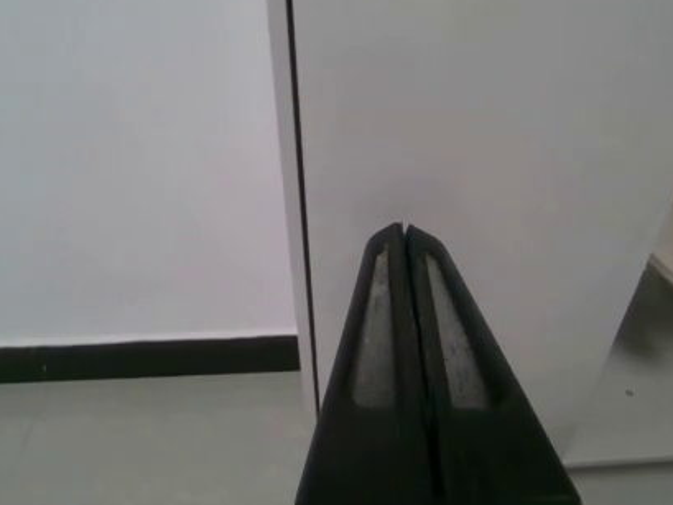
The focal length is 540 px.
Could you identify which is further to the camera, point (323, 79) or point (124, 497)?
point (124, 497)

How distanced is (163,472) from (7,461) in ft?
0.77

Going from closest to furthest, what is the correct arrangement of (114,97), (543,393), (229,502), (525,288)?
(525,288), (543,393), (114,97), (229,502)

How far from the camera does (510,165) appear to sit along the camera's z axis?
0.36m

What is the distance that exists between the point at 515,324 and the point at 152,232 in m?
0.51

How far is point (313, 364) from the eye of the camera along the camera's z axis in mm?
454

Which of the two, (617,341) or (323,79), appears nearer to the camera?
(323,79)

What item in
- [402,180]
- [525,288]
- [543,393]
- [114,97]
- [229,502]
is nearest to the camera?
[402,180]

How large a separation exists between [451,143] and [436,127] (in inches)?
0.64

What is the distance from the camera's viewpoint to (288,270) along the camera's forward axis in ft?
2.60

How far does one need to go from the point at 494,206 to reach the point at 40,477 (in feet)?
2.49

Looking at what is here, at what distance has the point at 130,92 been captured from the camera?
0.64 meters

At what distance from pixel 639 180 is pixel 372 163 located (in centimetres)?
19.2

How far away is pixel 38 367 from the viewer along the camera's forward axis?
0.87 metres

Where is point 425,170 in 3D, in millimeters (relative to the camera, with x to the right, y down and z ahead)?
(59, -54, 355)

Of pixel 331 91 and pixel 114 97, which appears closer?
pixel 331 91

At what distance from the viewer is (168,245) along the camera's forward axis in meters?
0.76

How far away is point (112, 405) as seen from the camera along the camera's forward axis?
0.86 m

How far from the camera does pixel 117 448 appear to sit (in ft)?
2.65

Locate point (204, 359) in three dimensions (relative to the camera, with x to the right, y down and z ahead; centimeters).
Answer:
(-21.0, 17.1, 86.9)

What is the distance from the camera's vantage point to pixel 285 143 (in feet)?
1.07

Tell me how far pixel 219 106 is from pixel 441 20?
1.316ft

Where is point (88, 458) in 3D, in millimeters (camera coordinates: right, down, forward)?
(-364, 302, 797)
